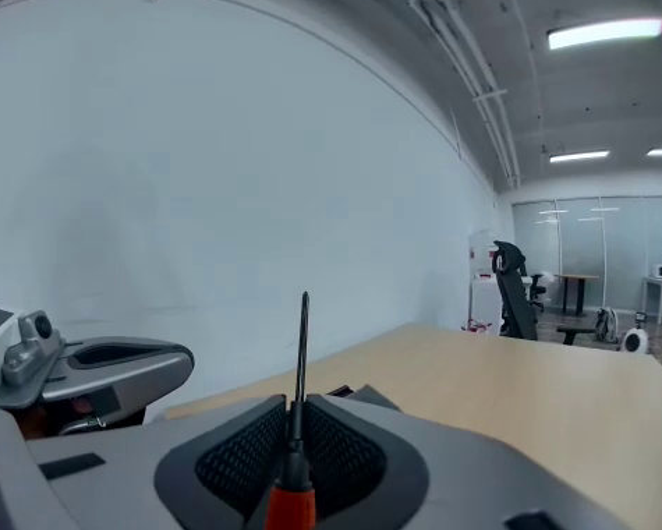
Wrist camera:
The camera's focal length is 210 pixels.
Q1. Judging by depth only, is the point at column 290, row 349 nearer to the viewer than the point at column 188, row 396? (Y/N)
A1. N

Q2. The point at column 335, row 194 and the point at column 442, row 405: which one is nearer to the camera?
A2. The point at column 442, row 405

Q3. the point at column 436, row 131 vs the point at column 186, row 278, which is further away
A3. The point at column 436, row 131

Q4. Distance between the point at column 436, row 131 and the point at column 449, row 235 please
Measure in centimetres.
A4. 80.3 cm

